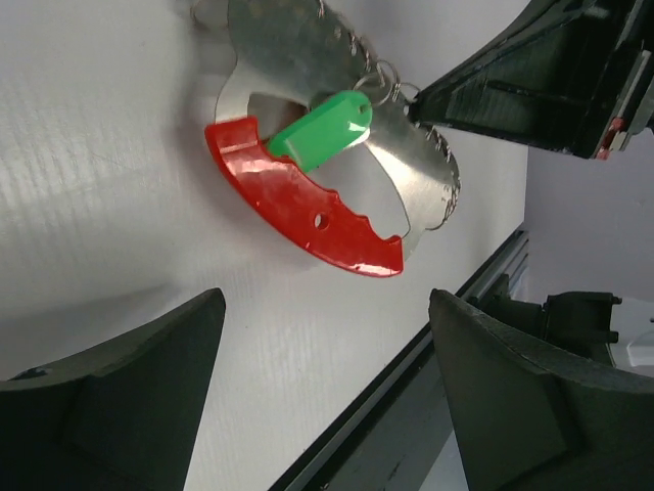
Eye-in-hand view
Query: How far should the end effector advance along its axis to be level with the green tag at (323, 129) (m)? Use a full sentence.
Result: Depth-wise, along the approach, the green tag at (323, 129) lies in front of the fingers by 0.057 m.
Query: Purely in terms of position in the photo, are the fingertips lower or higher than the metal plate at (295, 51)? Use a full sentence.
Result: The fingertips are lower in the photo.
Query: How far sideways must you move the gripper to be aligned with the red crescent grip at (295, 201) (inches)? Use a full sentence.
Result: Measured sideways from the fingers, the position of the red crescent grip at (295, 201) is 0.5 in left.
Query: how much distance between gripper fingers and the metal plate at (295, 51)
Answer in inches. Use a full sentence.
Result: The gap between the jaw tips and the metal plate at (295, 51) is about 3.6 in.
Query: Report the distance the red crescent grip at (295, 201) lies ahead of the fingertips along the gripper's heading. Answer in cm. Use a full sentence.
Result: The gripper's remaining advance to be level with the red crescent grip at (295, 201) is 3.4 cm.
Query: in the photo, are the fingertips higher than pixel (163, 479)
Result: Yes.
